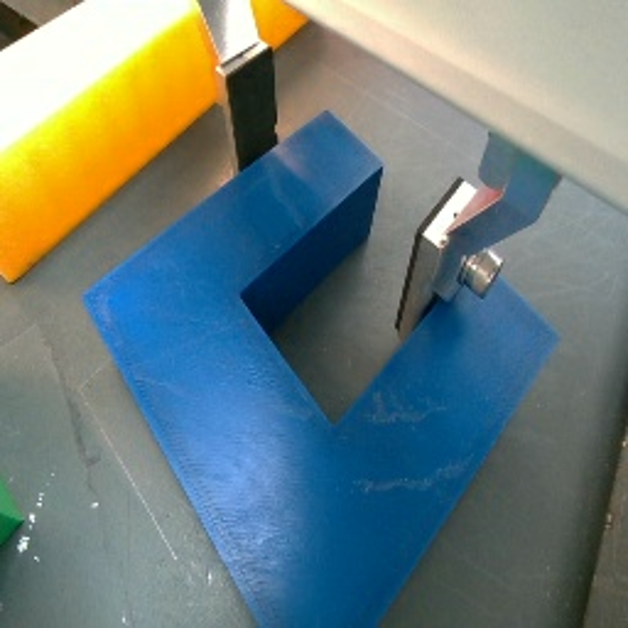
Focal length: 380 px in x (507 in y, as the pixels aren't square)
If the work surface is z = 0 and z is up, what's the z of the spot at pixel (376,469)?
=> approx. 1.6 cm
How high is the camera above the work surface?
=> approx. 12.5 cm
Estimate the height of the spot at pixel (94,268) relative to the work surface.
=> approx. 0.0 cm
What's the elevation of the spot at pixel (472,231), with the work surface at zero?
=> approx. 4.6 cm
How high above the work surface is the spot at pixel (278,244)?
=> approx. 1.7 cm
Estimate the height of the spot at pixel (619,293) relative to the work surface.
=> approx. 0.0 cm
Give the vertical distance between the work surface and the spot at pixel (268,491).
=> approx. 1.6 cm
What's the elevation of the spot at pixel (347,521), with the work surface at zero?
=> approx. 1.6 cm
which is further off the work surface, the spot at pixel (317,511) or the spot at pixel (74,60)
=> the spot at pixel (74,60)
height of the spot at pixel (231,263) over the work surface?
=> approx. 1.8 cm
